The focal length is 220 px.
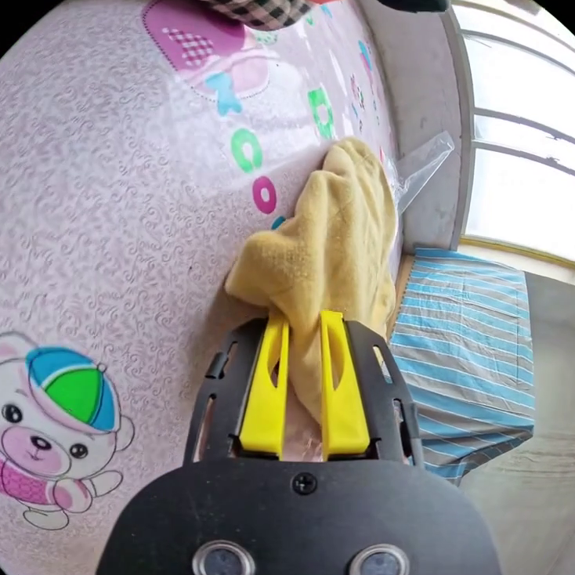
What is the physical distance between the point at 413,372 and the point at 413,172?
118.3cm

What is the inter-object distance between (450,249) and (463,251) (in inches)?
5.48

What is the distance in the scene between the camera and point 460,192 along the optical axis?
4.256 ft

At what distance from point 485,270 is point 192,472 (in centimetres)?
225.7

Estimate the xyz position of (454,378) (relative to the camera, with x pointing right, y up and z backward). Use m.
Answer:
(0.976, -0.500, -0.971)

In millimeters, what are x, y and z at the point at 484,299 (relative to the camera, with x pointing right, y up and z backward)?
(1494, -37, -1261)

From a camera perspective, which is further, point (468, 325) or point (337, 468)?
point (468, 325)

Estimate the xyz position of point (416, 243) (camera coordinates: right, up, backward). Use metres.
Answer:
(1.258, 0.471, -1.940)

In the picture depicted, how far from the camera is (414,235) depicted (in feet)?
6.188

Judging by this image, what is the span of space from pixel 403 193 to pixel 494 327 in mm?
1101

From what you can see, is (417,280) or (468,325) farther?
(417,280)

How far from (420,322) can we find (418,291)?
0.317 m

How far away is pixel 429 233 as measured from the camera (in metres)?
1.769

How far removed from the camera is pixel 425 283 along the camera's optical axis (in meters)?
1.581

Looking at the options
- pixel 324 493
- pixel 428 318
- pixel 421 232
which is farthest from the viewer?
pixel 421 232

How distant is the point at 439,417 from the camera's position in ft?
2.901

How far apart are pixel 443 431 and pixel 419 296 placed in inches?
38.93

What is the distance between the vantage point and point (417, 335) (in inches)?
50.19

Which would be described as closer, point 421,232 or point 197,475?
point 197,475

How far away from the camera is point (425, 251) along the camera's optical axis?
1.888m

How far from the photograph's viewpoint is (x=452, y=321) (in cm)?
124.1

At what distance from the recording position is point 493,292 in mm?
1272

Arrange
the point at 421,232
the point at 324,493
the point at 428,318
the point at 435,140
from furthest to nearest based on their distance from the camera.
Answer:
the point at 421,232
the point at 428,318
the point at 435,140
the point at 324,493
